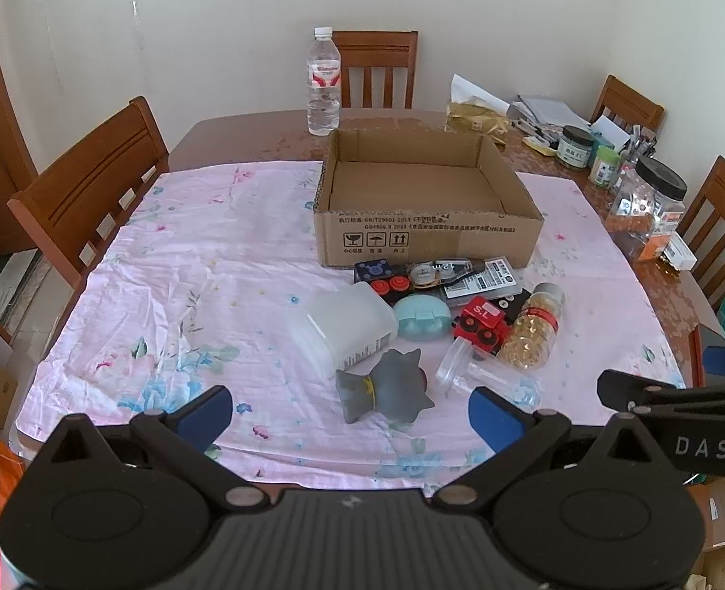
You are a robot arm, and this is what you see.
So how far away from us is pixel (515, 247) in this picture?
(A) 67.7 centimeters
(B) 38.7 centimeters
(B)
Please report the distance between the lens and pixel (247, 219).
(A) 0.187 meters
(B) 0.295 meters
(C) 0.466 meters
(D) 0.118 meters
(C)
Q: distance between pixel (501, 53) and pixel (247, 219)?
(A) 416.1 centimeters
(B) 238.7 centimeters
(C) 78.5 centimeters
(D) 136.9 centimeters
(D)
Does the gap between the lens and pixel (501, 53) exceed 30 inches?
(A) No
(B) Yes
(B)
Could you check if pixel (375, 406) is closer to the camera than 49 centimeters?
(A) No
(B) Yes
(B)
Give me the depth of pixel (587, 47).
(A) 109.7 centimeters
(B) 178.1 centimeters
(A)
